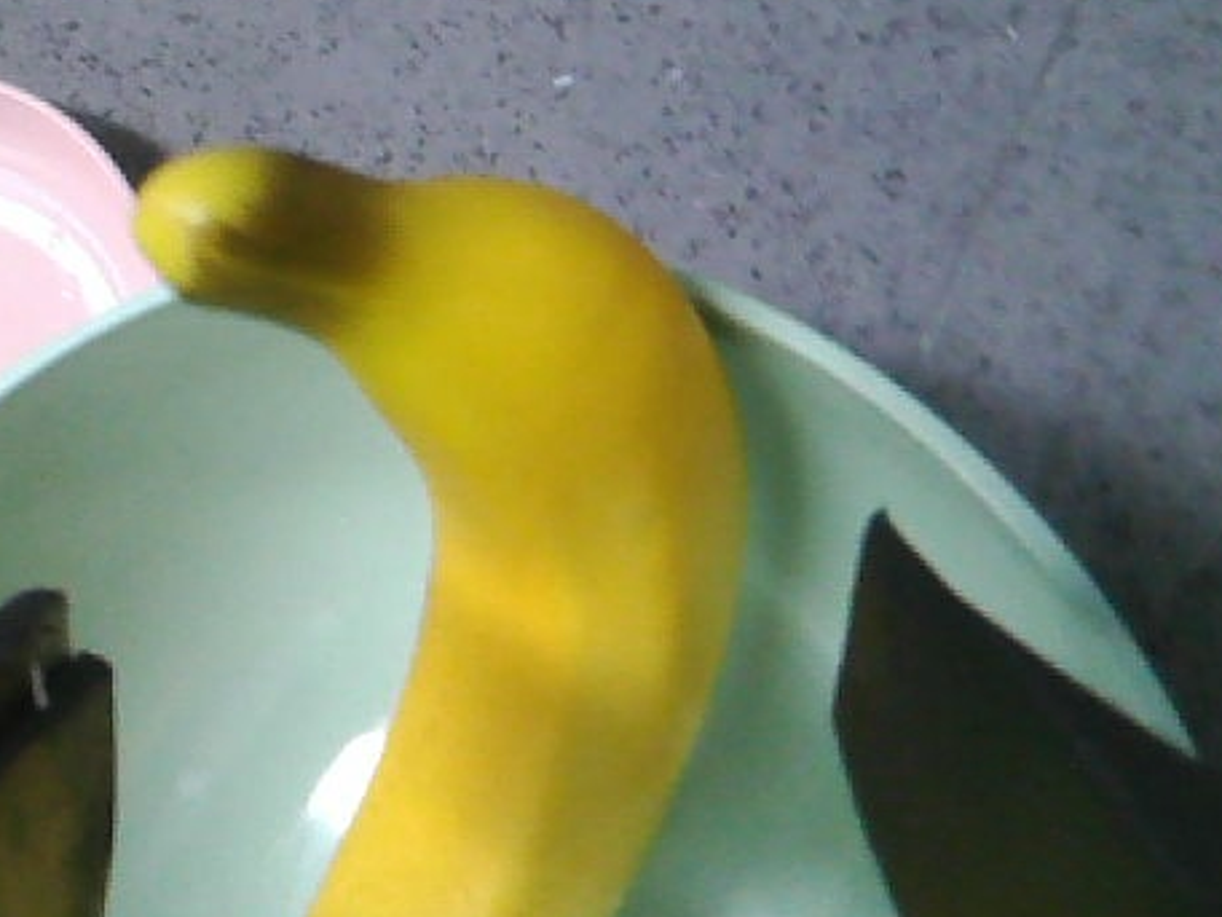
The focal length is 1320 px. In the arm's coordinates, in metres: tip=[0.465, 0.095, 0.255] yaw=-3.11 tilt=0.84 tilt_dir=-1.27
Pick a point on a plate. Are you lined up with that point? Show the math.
Plate: pixel (188, 467)
Spot straight below the gripper: (618, 764)
Error right in the picture ≈ -0.067 m
Error up in the picture ≈ 0.050 m
Picture right, in the arm's axes = (cos(yaw), sin(yaw)) = (cos(-3.11), sin(-3.11)) = (-1.000, -0.032)
Picture up, in the arm's axes = (-sin(yaw), cos(yaw)) = (0.032, -1.000)
Move = error right × picture right + error up × picture up = -0.067 × (-1.000, -0.032) + 0.050 × (0.032, -1.000) = (0.069, -0.048) m
Goal = tip + move = (0.465, 0.095) + (0.069, -0.048) = (0.534, 0.047) m
Distance to move = √(0.069² + (-0.048)²) = 0.084 m
Lined up (within 0.02 m)? 0.084 ≥ 0.02, so no
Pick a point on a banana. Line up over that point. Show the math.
Banana: pixel (515, 333)
Spot straight below the gripper: (618, 764)
Error right in the picture ≈ 0.004 m
Error up in the picture ≈ 0.035 m
Picture right, in the arm's axes = (cos(yaw), sin(yaw)) = (cos(-3.11), sin(-3.11)) = (-1.000, -0.032)
Picture up, in the arm's axes = (-sin(yaw), cos(yaw)) = (0.032, -1.000)
Move = error right × picture right + error up × picture up = 0.004 × (-1.000, -0.032) + 0.035 × (0.032, -1.000) = (-0.003, -0.035) m
Goal = tip + move = (0.465, 0.095) + (-0.003, -0.035) = (0.462, 0.060) m
Distance to move = √((-0.003)² + (-0.035)²) = 0.035 m
Lined up already (within 0.02 m)? 0.035 ≥ 0.02, so no
